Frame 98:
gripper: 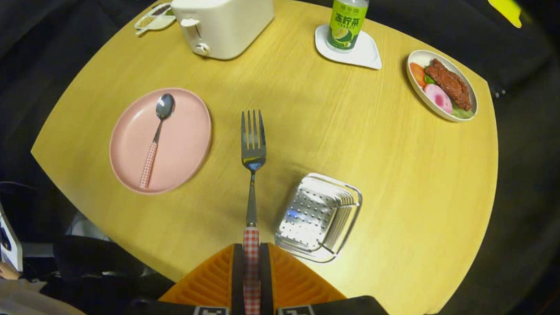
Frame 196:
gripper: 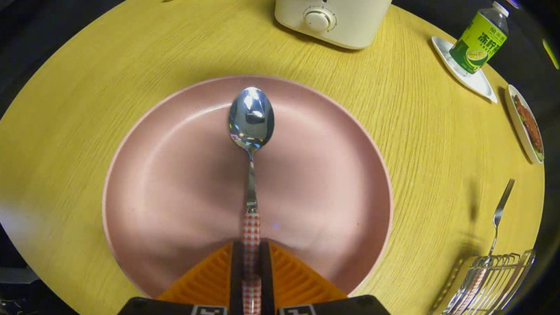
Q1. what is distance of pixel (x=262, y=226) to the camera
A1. 147 millimeters

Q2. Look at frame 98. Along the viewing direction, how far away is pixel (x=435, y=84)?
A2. 369 millimeters

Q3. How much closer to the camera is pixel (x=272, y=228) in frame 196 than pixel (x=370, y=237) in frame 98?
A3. 155 millimeters

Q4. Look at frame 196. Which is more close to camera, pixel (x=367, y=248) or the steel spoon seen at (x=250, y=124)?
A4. pixel (x=367, y=248)

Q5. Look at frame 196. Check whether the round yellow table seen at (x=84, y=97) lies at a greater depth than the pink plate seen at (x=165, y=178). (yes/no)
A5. yes

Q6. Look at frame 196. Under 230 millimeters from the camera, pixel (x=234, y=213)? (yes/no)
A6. yes

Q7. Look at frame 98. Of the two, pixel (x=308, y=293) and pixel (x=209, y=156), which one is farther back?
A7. pixel (x=209, y=156)

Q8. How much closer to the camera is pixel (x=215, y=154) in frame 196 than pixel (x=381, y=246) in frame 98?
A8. 134 millimeters

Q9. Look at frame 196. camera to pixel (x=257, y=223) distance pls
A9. 142 millimeters

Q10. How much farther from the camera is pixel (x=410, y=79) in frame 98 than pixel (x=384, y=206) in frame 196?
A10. 236 millimeters

